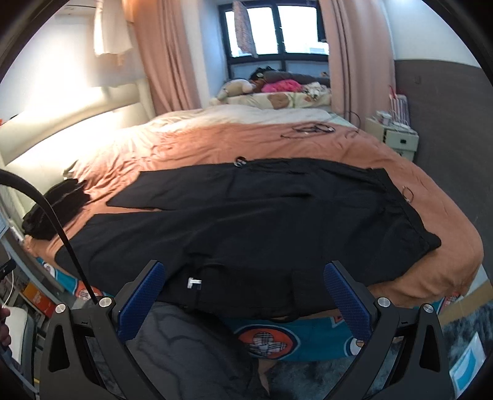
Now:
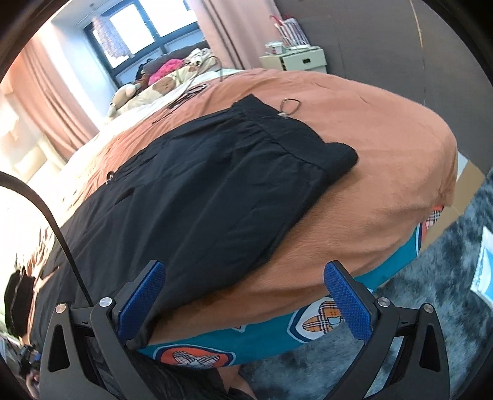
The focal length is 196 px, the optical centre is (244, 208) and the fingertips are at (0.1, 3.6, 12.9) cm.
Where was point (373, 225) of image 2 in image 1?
[435, 279]
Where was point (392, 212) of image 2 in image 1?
[443, 277]
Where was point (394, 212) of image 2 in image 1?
[444, 277]
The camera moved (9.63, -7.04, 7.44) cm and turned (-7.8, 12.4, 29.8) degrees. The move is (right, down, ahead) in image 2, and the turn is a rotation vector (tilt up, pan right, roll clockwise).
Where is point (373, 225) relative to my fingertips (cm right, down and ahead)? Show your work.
Same point in image 1: (435, 279)
Lens distortion: too large to triangulate
Estimated depth ~ 18.7 cm
Right of the camera ~ 14.6 cm
Down from the camera ~ 1.9 cm
From the fingertips = (right, down, depth) - fingertips = (14.6, 1.9, 18.7) - (0.1, 3.6, 12.9) = (14.5, -1.7, 5.8) cm
Is that point where the fingertips would close? no
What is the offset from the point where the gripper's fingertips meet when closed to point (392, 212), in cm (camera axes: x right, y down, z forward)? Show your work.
Same point in image 1: (443, 277)
Lens distortion: too large to triangulate
Estimated depth ~ 18.4 cm
Right of the camera ~ 17.5 cm
Down from the camera ~ 0.5 cm
From the fingertips = (right, down, depth) - fingertips = (17.5, 0.5, 18.4) - (0.1, 3.6, 12.9) = (17.4, -3.1, 5.5) cm
Is that point where the fingertips would close? no
